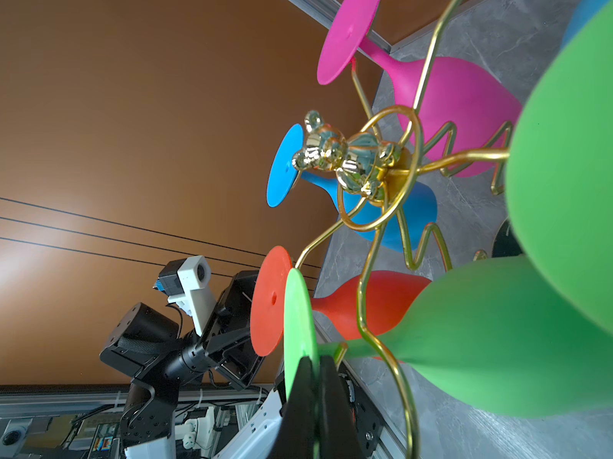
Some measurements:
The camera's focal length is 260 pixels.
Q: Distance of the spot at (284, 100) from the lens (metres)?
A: 0.669 metres
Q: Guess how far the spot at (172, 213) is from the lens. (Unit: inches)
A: 24.8 inches
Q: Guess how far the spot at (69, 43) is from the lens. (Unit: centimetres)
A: 49.9 centimetres
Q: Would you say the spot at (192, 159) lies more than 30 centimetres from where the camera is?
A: yep
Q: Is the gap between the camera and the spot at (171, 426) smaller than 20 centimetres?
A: nope
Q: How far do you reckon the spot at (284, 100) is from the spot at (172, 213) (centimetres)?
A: 38.5 centimetres
